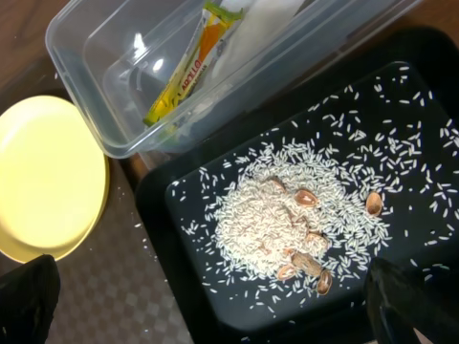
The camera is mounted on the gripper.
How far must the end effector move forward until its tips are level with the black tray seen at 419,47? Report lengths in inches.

7.4 in.

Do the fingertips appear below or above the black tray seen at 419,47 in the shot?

Below.

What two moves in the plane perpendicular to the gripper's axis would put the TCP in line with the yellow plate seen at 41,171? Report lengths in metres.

0.194 m left / 0.078 m down.

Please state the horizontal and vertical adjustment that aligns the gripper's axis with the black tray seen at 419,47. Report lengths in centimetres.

16.5 cm right / 5.9 cm up.

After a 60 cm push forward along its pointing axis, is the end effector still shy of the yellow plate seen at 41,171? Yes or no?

No.

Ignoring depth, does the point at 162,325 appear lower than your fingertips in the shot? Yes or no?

Yes.

